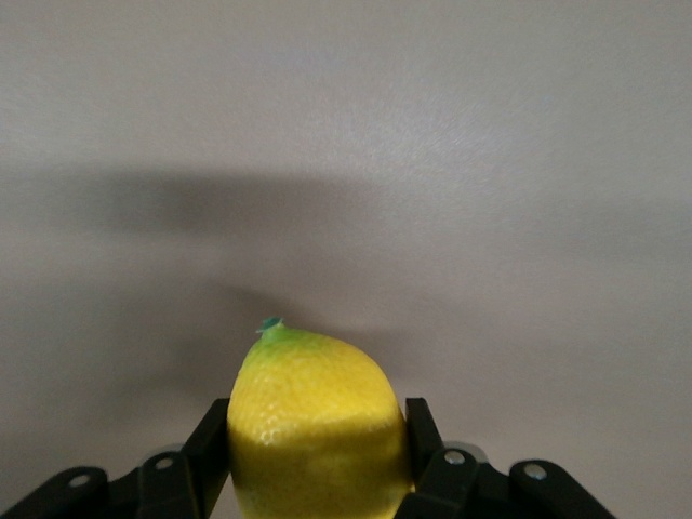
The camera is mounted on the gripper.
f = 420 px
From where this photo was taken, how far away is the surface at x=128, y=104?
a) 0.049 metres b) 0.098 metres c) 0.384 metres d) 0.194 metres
d
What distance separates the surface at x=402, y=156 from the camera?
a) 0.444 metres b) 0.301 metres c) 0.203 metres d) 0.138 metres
c
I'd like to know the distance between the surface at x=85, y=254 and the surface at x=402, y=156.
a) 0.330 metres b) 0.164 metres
b
